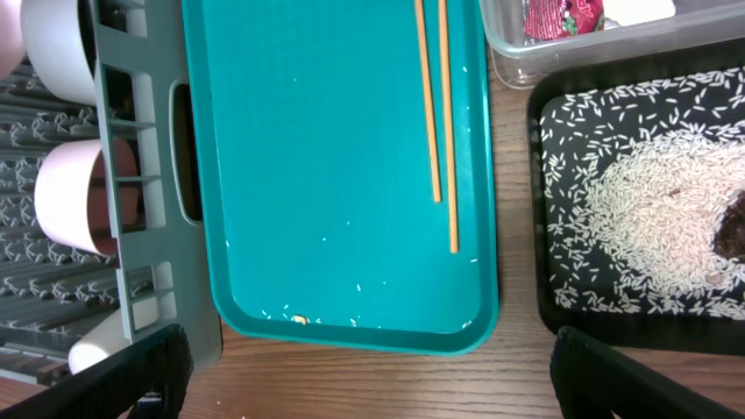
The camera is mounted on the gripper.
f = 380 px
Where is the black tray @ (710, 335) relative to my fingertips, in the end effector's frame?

23.3 cm to the right, then 11.5 cm down, then 12.7 cm forward

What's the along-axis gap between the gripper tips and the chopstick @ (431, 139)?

24.2 cm

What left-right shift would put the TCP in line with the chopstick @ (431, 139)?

5.0 cm to the right

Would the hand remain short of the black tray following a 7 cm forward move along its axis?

Yep

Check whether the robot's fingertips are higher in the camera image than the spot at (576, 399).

Yep

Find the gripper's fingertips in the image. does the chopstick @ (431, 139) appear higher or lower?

Higher

